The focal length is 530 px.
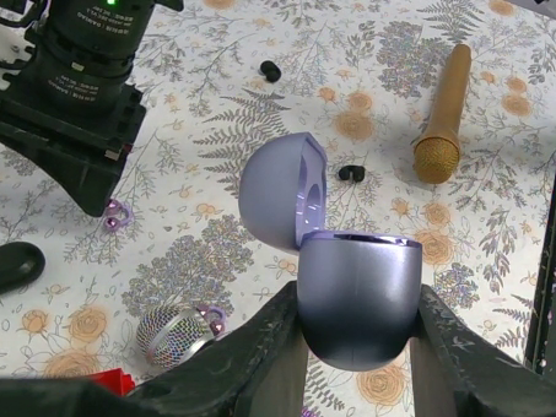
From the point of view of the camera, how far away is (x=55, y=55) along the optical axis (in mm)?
376

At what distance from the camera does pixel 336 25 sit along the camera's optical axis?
2.297ft

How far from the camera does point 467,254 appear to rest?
0.497 metres

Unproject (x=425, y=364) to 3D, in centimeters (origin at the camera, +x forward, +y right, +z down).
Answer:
(11.1, 3.2, 3.4)

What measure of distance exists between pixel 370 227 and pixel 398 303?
411 millimetres

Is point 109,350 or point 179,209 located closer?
point 109,350

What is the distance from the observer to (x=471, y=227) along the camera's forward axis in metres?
0.517

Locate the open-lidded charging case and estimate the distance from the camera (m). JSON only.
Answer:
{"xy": [359, 298], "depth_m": 0.104}

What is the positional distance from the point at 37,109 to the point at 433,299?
13.62 inches

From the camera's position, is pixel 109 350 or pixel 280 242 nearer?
pixel 280 242

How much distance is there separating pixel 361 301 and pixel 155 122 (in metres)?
0.505

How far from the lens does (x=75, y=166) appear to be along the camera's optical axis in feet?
1.420

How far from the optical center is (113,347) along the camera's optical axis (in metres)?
0.433

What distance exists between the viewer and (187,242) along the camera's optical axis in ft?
1.616

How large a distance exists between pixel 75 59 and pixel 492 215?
0.401 meters

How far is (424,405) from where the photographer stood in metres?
0.115

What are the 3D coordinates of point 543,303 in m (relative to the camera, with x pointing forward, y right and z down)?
(0.472, 0.255, 0.092)

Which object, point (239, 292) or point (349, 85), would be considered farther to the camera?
point (349, 85)
